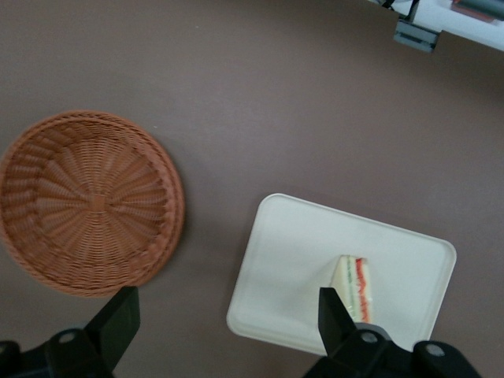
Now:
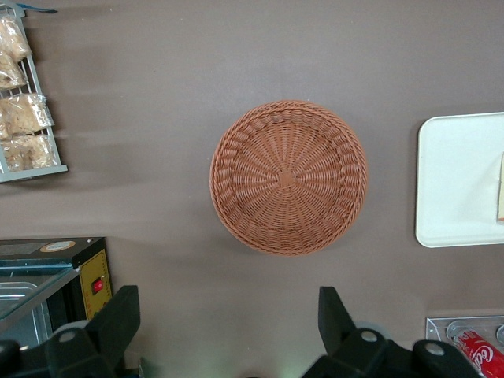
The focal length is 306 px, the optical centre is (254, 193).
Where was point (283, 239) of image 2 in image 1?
[71, 271]
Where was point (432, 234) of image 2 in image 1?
[247, 320]
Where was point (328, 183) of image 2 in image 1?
[146, 224]
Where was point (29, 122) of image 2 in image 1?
out of view
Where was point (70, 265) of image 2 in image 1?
out of view
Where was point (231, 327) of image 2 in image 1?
out of view
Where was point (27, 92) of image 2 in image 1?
out of view
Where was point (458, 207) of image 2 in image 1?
[282, 299]
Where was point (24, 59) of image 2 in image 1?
out of view
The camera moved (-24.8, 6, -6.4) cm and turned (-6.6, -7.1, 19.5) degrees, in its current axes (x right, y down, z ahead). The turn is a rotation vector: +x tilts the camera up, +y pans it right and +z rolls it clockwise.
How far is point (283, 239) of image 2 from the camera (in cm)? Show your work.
In image 1: (71, 271)
Lens distortion: small
Without the rotation = (71, 271) rotated by (6.6, 7.1, -19.5) degrees = (150, 277)
Shift in x = 150 − 283 = -133 px
Pixels from centre = 150 − 254 = -104 px
Depth = (focal length × move right − pixels from centre × move ahead) ÷ shift = (306 × (-24.8) − (-104) × (-6.4)) ÷ (-133) = (-7588.8 − 665.6) ÷ (-133) = -8254.4 ÷ (-133) = 62.1 cm
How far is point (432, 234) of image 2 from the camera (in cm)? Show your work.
In image 1: (247, 320)
Lens distortion: small
Without the rotation = (247, 320) rotated by (6.6, 7.1, -19.5) degrees = (320, 271)
Shift in x = 320 − 432 = -112 px
Pixels from centre = 320 − 254 = 66 px
Depth = (focal length × move right − pixels from centre × move ahead) ÷ shift = (306 × (-24.8) − 66 × (-6.4)) ÷ (-112) = (-7588.8 − (-422.4)) ÷ (-112) = -7166.4 ÷ (-112) = 64.0 cm
